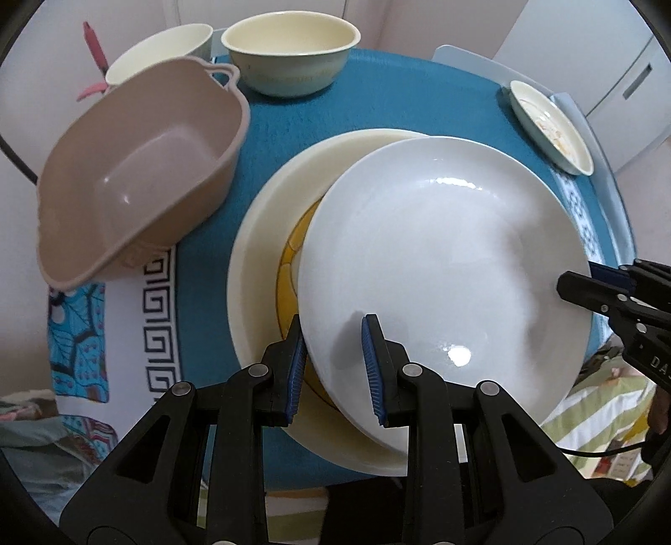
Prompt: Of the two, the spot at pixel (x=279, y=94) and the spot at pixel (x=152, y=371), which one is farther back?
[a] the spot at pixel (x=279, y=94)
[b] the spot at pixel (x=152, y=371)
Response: [a]

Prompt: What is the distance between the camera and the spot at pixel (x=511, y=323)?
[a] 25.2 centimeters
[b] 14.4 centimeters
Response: [b]

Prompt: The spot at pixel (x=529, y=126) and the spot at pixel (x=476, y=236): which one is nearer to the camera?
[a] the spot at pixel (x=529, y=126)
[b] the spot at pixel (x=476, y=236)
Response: [b]

